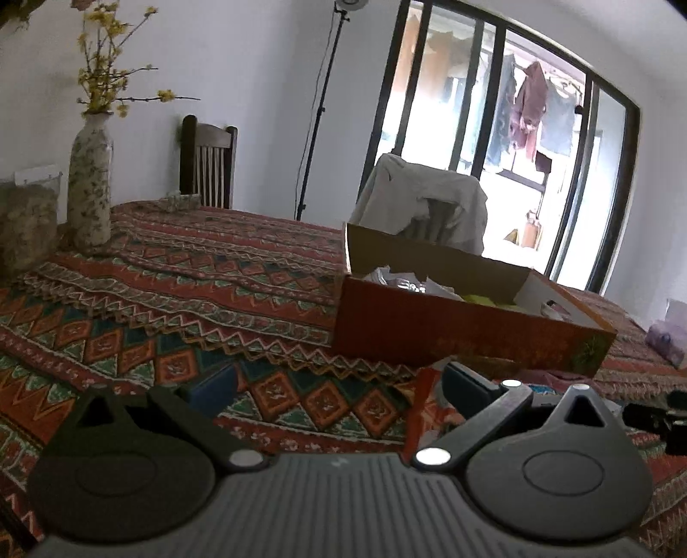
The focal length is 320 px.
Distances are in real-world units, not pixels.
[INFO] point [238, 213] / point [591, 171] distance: 292.9 cm
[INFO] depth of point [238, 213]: 69.3 cm
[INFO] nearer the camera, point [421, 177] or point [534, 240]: point [421, 177]
